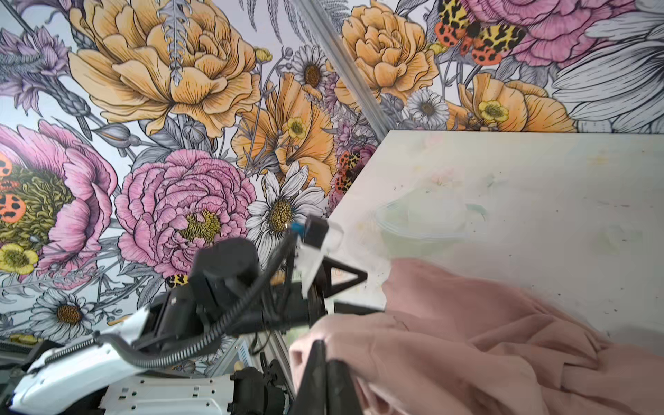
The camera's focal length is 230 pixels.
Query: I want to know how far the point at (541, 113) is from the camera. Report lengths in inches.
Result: 18.0 in
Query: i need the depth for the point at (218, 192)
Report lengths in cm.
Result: 63.2 cm
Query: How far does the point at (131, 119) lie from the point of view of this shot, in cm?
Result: 50.5 cm
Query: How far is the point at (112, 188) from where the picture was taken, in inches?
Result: 20.5 in
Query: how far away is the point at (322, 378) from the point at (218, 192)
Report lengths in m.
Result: 0.642 m
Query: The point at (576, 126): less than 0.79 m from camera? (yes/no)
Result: yes
